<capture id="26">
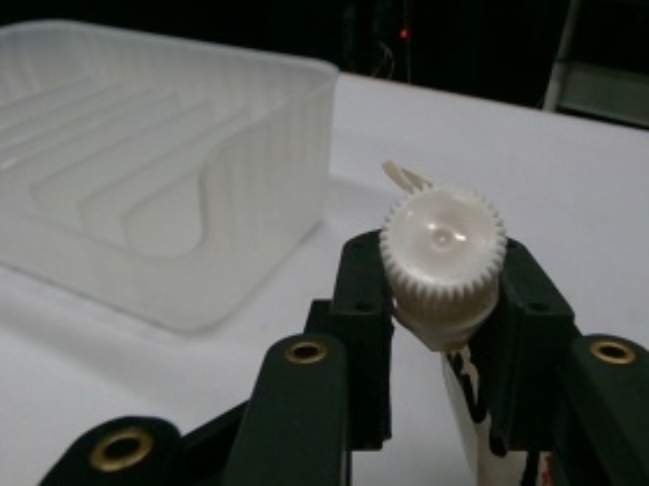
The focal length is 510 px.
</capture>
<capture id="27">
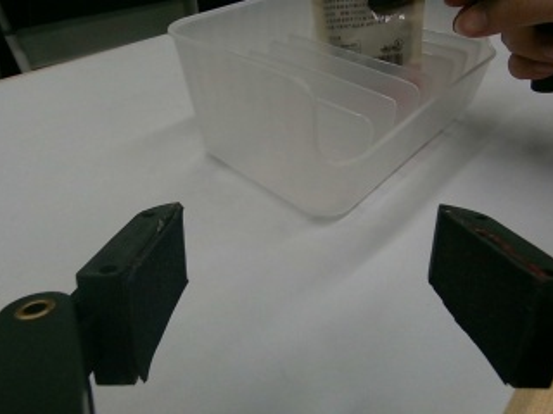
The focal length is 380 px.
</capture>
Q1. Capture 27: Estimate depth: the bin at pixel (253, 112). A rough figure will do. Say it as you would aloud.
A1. Two hundred fourteen millimetres.

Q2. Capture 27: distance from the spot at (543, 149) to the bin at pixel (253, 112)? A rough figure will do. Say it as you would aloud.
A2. Two hundred thirty-three millimetres.

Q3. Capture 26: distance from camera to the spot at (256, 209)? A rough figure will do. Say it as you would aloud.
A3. Two hundred thirty-five millimetres.

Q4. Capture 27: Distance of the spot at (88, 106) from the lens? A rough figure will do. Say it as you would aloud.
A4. Three hundred forty-nine millimetres.

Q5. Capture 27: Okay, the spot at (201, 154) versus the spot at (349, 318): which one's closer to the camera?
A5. The spot at (349, 318).

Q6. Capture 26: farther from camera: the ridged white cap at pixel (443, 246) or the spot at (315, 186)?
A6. The spot at (315, 186).

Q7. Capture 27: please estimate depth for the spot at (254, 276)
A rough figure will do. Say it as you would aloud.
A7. Two hundred six millimetres.

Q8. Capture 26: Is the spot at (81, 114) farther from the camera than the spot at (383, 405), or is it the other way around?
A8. The spot at (81, 114).

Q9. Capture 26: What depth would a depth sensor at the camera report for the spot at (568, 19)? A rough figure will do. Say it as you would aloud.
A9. One thousand four hundred twenty-three millimetres.

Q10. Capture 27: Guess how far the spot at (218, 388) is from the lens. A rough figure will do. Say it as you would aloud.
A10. One hundred sixty-two millimetres.

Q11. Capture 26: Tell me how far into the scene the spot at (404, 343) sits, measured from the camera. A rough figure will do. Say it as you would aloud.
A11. Two hundred thirty-three millimetres.

